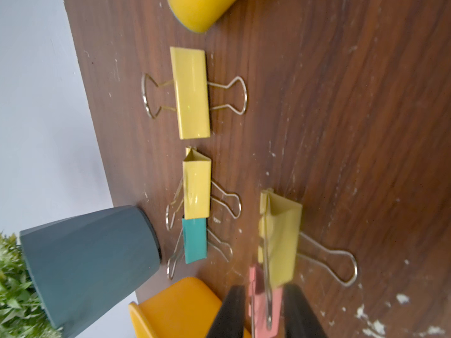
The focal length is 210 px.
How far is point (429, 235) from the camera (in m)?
0.08
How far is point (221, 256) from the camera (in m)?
0.20
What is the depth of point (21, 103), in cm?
32.6
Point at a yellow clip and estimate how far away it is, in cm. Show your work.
Location: (280, 210)
Endpoints: (276, 287), (281, 196)
Span in the image = √((281 - 276)² + (287 - 196)²) = 91 px
True span ≈ 5.5 cm
Depth = focal length × true span / span in the image = 210 × 5.5 / 91 = 12.7 cm
